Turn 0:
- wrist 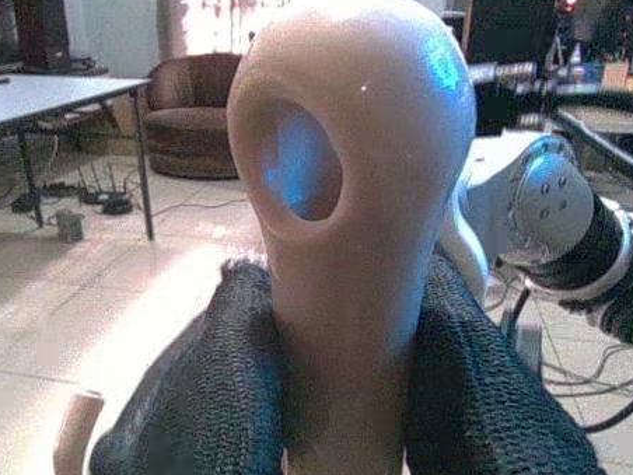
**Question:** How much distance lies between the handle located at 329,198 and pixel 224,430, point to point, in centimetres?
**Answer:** ~2.9 cm

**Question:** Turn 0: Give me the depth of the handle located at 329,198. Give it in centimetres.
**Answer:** ~6.8 cm

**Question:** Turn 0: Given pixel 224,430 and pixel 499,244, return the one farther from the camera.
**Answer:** Pixel 499,244

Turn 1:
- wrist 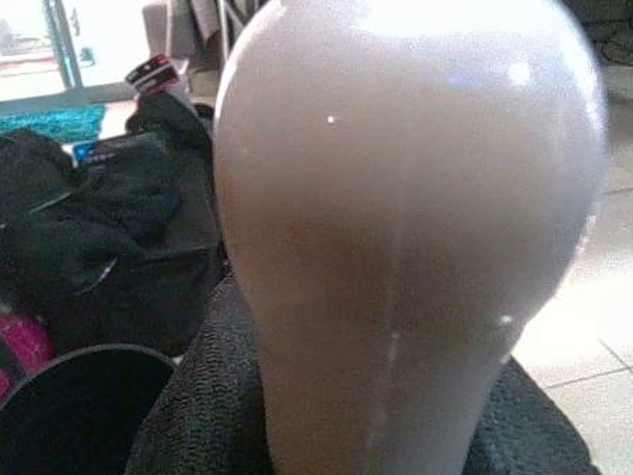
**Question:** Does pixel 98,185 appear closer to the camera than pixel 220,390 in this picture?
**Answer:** Nope

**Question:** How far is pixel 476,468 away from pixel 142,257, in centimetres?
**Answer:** ~94.1 cm

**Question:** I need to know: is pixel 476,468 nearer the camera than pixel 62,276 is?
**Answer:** Yep

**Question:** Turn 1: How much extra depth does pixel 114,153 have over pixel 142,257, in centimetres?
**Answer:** ~31.1 cm

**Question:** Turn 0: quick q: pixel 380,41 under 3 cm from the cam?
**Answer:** Nope

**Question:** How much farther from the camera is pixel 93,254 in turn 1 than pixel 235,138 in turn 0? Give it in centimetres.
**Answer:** 83.0 cm

